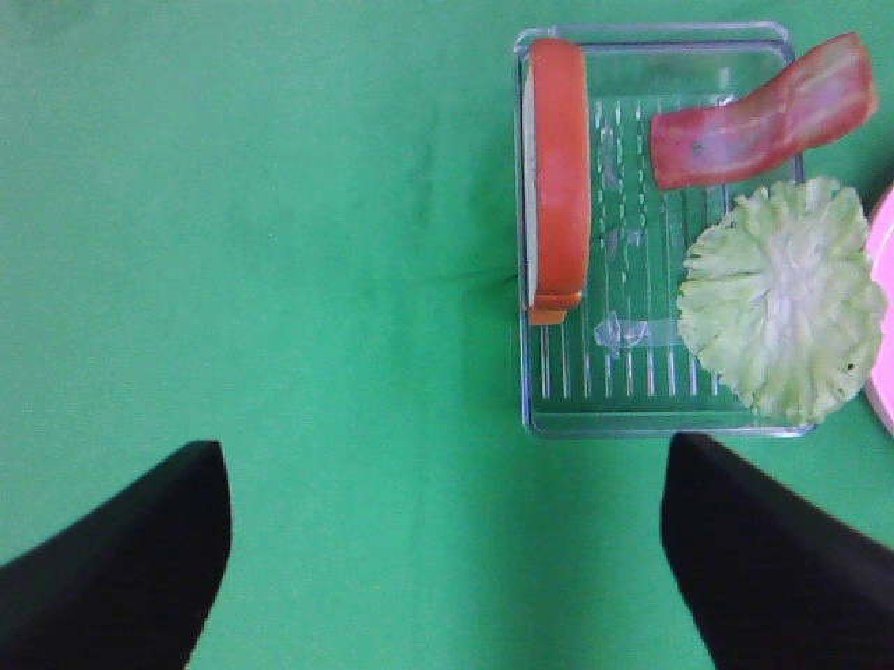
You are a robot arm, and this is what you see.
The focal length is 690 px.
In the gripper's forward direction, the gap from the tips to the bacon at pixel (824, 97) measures 0.216 metres.
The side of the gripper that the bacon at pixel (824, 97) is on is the right.
